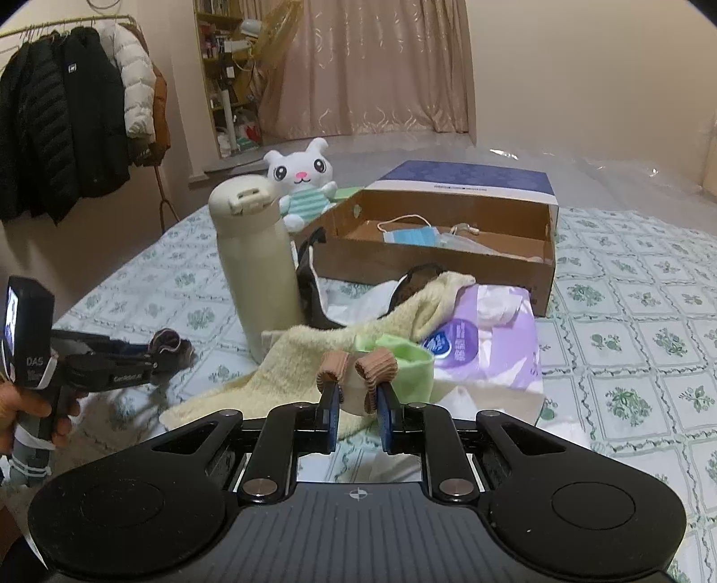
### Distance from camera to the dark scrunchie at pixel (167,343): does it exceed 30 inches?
no

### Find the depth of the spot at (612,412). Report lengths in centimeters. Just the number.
22.1

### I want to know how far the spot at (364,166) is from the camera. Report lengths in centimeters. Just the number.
99.9

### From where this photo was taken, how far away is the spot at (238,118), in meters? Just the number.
1.839

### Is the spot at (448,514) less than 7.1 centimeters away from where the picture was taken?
yes

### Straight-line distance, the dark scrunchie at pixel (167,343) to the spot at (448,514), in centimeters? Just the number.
34.8

